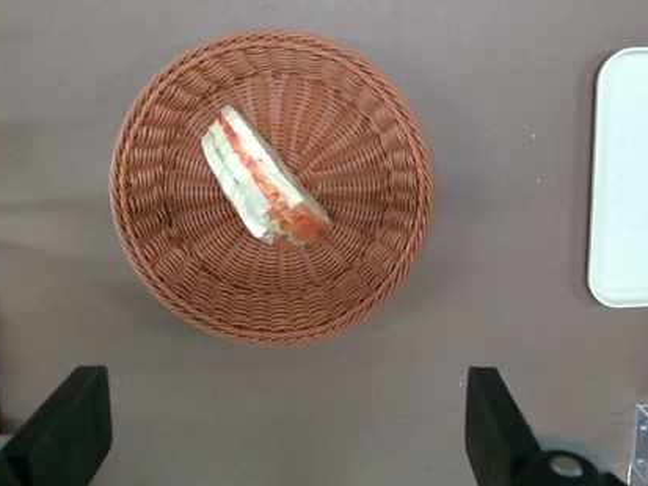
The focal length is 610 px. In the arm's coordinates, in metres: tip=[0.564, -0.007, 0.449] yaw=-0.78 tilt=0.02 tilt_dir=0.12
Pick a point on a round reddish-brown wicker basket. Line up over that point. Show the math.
Round reddish-brown wicker basket: pixel (328, 112)
Where the gripper would land: (317, 170)
Error right in the picture ≈ 0.012 m
Error up in the picture ≈ 0.056 m
Picture right, in the arm's axes = (cos(yaw), sin(yaw)) = (cos(-0.78), sin(-0.78)) = (0.711, -0.703)
Picture up, in the arm's axes = (-sin(yaw), cos(yaw)) = (0.703, 0.711)
Move = error right × picture right + error up × picture up = 0.012 × (0.711, -0.703) + 0.056 × (0.703, 0.711) = (0.048, 0.031) m
Goal = tip + move = (0.564, -0.007) + (0.048, 0.031) = (0.612, 0.024) m
Distance to move = √(0.048² + 0.031²) = 0.057 m
Lined up to begin with (within 0.02 m)? 0.057 ≥ 0.02, so no
